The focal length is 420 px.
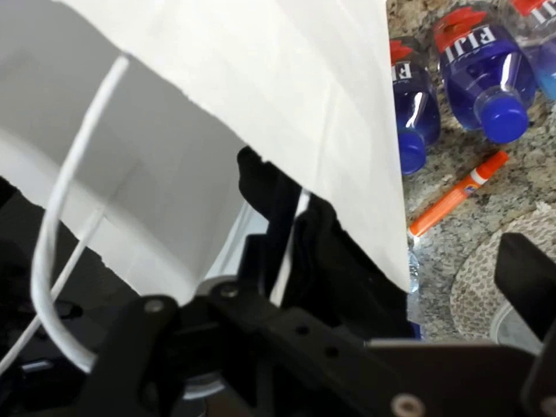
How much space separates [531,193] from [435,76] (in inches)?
6.09

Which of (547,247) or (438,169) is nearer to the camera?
(438,169)

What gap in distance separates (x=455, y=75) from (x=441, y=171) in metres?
0.104

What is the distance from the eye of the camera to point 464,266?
1.615ft

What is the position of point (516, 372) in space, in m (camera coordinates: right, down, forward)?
(0.049, 0.034, 0.084)

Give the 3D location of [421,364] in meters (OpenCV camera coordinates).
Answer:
(0.031, 0.033, 0.089)

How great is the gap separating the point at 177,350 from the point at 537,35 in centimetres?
35.7

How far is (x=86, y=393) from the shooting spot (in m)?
0.083

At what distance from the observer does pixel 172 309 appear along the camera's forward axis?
10.8 cm

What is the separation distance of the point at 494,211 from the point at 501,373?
393 millimetres

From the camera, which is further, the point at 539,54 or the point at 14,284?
the point at 14,284

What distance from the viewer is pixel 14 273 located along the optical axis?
2465 millimetres

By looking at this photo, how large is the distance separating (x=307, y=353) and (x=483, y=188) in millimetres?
391

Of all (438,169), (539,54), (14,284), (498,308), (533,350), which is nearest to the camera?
(539,54)

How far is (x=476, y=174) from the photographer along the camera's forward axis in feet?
1.278

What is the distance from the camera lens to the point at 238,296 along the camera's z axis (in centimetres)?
11.4

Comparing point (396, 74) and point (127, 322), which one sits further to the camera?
point (396, 74)

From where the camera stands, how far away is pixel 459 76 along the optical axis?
0.333 metres

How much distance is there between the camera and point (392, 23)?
43.0 centimetres

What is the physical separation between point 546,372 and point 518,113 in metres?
0.269

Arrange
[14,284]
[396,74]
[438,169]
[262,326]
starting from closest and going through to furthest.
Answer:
[262,326], [396,74], [438,169], [14,284]

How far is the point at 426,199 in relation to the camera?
17.13 inches

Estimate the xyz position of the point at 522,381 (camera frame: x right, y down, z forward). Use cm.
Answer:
(4.9, 3.5, 8.2)
